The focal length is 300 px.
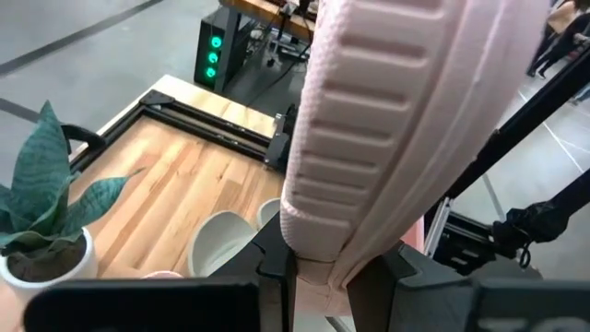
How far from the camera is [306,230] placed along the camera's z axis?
7.1 cm

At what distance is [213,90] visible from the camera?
7.344ft

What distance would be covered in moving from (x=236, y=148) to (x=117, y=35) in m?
2.357

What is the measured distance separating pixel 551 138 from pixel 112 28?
182.95 inches

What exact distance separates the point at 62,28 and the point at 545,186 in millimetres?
4185

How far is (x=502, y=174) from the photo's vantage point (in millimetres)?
2546

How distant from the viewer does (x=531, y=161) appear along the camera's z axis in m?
2.892

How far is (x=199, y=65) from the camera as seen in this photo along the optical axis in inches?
85.74

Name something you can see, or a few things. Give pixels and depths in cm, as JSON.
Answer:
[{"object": "snake plant", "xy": [41, 212], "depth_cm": 33.7}]

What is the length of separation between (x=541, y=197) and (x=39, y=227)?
10.539 ft

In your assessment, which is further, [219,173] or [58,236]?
[219,173]

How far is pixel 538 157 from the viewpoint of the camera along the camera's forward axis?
9.867 feet

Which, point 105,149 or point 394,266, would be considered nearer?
point 394,266

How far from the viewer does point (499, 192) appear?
2.346 metres

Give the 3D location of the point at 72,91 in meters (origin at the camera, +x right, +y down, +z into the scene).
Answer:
(-1.394, -0.475, 1.830)

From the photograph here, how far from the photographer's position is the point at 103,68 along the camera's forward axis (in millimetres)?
2068

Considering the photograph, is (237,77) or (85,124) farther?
(237,77)

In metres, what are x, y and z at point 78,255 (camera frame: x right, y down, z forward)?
(-0.285, 0.114, 0.386)
